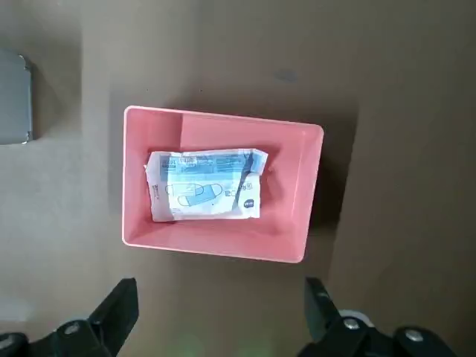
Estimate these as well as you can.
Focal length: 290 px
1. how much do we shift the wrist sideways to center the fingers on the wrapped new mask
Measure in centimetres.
5.6 cm left.
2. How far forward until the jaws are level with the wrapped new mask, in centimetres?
About 40.3 cm.
